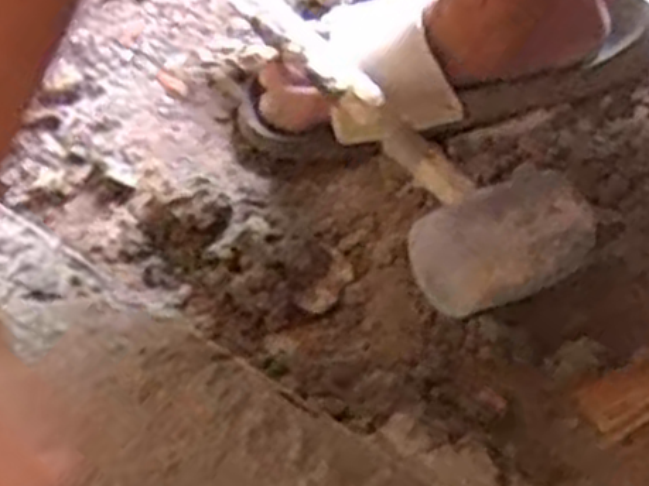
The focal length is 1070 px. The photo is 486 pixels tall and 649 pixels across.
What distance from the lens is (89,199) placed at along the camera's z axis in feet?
2.22

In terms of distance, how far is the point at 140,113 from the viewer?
715mm

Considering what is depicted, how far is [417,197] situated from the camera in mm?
643

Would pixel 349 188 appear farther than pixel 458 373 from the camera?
Yes

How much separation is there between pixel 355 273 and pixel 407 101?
0.393ft

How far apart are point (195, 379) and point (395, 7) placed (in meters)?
0.29

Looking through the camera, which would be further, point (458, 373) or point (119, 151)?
point (119, 151)

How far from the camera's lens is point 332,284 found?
60.5 centimetres

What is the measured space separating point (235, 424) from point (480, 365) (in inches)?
5.04

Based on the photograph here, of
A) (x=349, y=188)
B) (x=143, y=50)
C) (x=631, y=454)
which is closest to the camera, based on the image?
(x=631, y=454)

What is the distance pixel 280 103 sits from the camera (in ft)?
2.29

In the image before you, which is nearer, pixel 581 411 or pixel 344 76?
pixel 581 411

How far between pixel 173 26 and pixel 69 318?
0.26 meters

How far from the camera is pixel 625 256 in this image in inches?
23.20

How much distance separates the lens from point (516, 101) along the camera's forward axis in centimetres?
67.3

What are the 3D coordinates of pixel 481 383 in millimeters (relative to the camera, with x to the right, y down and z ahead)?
(80, 72, 546)

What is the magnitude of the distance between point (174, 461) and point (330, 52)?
279 mm

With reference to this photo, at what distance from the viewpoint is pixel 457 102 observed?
0.67m

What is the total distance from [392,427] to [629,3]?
12.89 inches

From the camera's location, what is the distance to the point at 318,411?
0.53 m

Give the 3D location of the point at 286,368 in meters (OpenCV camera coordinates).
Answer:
(-0.020, 0.066, 0.573)

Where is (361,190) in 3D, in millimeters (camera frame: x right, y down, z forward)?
(23, -33, 667)

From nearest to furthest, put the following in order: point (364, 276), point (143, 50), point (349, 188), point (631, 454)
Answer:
point (631, 454) → point (364, 276) → point (349, 188) → point (143, 50)
